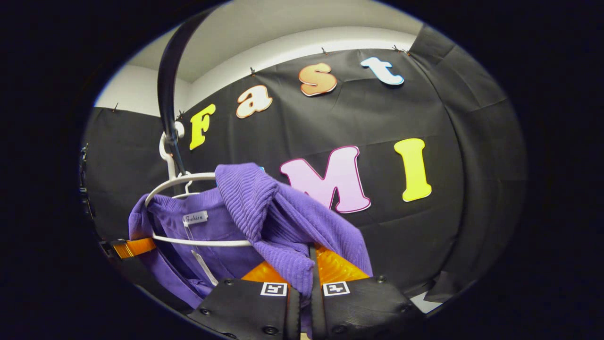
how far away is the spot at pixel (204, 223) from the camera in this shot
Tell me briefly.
148 mm.
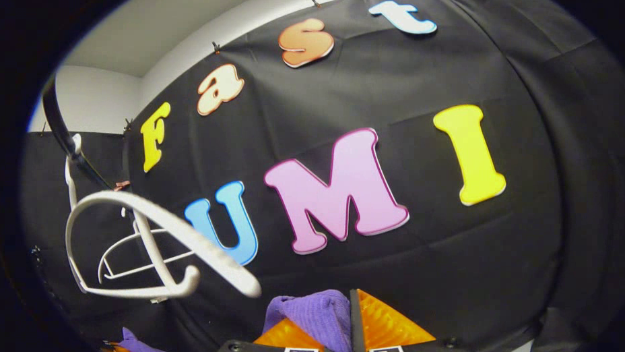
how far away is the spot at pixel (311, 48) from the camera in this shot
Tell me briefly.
609 mm.
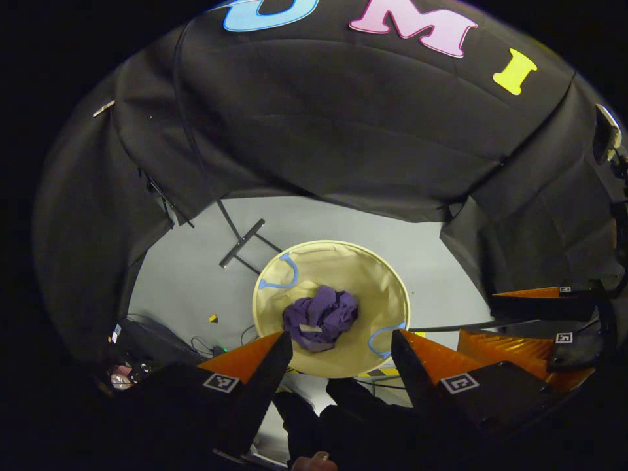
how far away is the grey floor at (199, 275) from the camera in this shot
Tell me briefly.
920 mm.
